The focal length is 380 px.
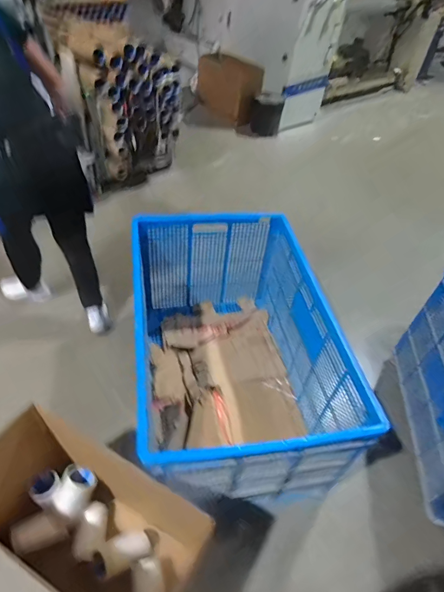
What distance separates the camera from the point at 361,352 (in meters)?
1.894

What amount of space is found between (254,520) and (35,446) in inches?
30.44

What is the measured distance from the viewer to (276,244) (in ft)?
5.649

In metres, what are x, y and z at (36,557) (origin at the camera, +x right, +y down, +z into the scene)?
(-0.538, 0.759, 1.076)

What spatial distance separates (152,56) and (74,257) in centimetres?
131.9

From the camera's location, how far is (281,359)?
175.8cm

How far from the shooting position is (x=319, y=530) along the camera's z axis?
4.317 ft

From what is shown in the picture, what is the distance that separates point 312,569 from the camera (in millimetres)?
1252

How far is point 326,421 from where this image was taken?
1345mm

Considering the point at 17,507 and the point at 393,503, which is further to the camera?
the point at 393,503

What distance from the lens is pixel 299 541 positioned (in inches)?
50.95

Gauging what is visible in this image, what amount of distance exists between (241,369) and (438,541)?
3.133 feet

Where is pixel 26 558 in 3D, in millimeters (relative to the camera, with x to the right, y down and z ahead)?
(-561, 752, 1061)

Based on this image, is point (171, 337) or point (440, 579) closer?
point (440, 579)

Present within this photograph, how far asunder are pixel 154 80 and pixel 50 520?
237.4 centimetres

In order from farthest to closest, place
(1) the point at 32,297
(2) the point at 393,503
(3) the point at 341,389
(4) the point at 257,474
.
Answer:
(1) the point at 32,297, (2) the point at 393,503, (3) the point at 341,389, (4) the point at 257,474

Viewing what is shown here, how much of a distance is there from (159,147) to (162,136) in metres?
0.169

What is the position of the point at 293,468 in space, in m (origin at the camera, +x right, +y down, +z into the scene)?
(0.219, 0.530, 1.152)

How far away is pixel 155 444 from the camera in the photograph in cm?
143.8

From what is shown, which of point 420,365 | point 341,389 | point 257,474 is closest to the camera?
point 257,474

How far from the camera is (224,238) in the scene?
5.655 ft

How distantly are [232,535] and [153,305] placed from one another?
0.974 m

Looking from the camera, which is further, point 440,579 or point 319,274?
point 319,274
